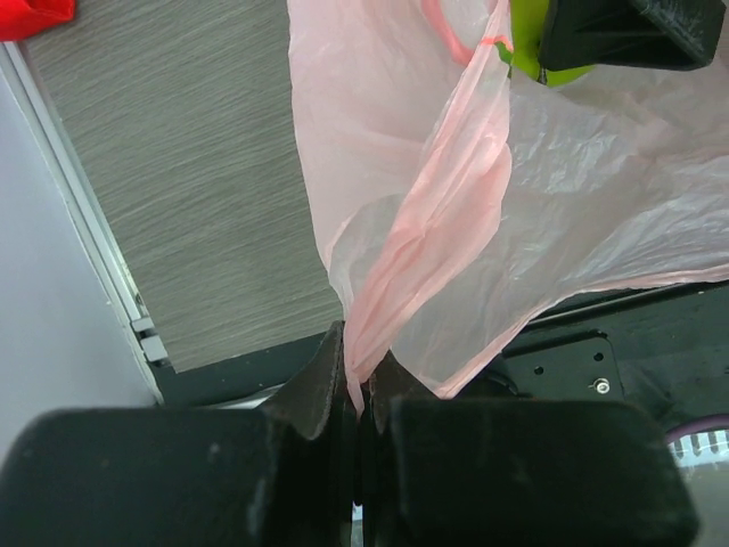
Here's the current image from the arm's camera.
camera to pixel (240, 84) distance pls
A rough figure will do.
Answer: 12 in
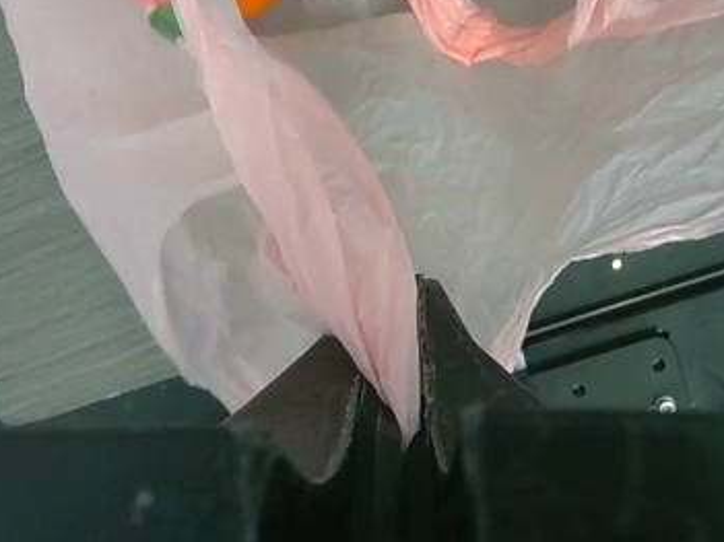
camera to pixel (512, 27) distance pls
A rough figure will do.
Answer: 13 in
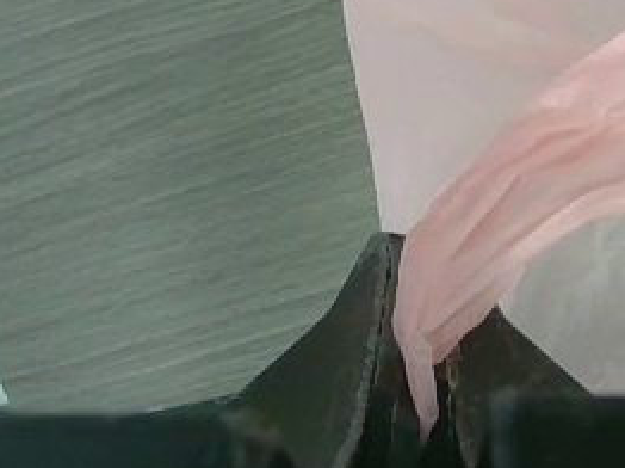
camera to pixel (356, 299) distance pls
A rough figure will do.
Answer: 5 in
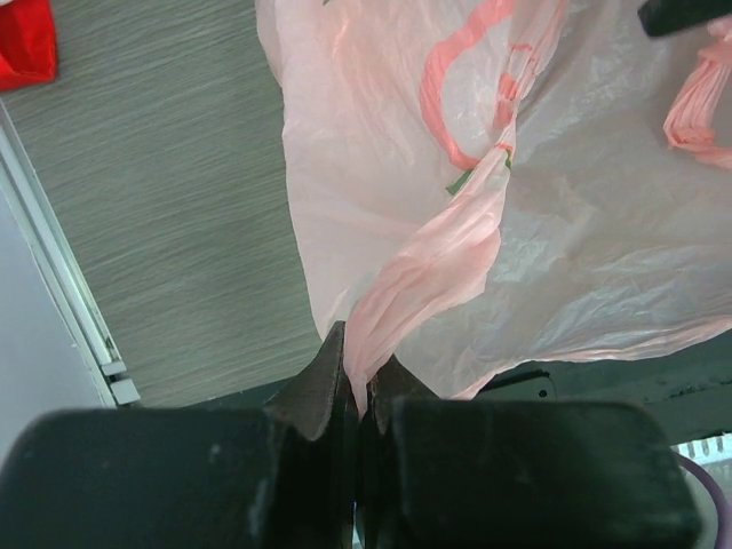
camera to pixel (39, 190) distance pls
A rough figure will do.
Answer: 14 in
